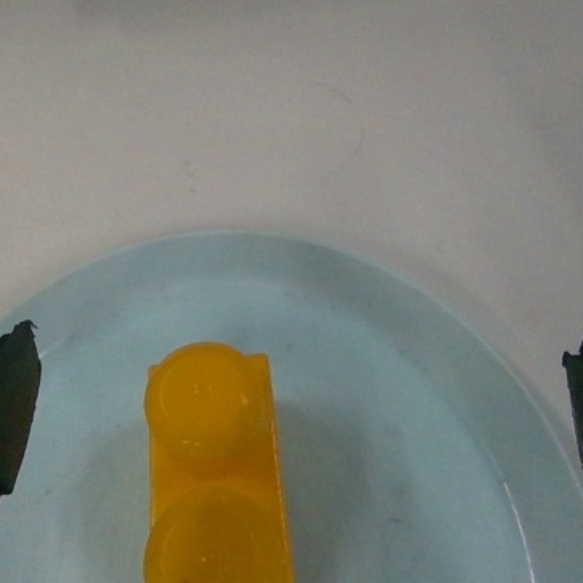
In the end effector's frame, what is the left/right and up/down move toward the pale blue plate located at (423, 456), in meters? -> Move the gripper 0.043 meters right and 0.082 meters down.
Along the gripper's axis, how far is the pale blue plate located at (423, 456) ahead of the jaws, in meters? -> Roughly 0.047 meters.
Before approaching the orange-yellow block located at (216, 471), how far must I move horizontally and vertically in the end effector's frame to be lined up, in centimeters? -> Shift 1.4 centimeters left and 4.8 centimeters down.
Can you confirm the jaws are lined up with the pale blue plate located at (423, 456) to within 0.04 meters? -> No
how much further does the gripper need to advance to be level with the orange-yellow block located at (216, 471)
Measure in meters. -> About 0.016 meters, forward only.
